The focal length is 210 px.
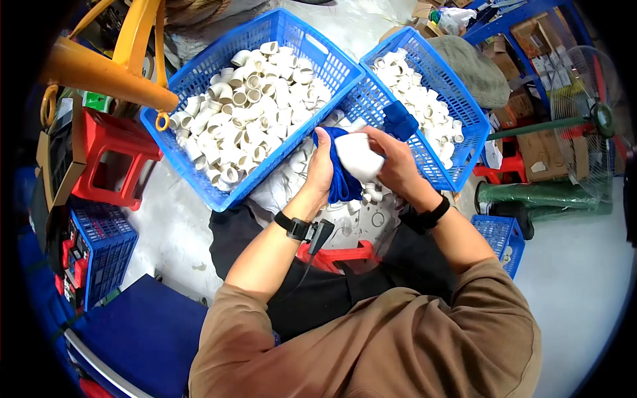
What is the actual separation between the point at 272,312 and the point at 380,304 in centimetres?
23.0

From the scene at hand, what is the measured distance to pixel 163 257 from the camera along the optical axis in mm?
775

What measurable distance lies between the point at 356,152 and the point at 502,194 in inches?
67.48

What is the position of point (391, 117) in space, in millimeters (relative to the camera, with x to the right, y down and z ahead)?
(227, -287, 682)

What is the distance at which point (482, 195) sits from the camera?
1408 mm

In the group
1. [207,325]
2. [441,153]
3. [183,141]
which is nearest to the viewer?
[207,325]

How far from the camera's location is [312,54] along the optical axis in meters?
0.710

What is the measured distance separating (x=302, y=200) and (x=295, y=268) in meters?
0.182

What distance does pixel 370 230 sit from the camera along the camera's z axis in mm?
1119

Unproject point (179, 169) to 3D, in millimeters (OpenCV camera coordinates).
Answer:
(-432, -77, 473)

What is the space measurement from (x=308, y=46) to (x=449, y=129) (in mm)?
876

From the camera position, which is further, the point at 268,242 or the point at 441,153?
the point at 441,153

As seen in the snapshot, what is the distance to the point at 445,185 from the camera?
2.794ft

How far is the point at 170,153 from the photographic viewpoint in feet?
1.590

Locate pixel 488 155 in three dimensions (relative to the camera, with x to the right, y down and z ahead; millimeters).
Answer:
(1162, -299, 1135)

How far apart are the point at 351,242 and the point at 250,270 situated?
2.702 feet

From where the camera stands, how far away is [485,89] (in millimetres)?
790

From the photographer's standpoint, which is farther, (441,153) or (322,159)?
(441,153)

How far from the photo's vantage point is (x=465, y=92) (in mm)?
785

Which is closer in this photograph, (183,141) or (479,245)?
(479,245)

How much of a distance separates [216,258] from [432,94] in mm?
1223

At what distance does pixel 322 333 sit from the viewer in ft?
0.959

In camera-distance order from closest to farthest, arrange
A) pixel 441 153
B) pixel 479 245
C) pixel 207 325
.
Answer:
pixel 207 325 < pixel 479 245 < pixel 441 153
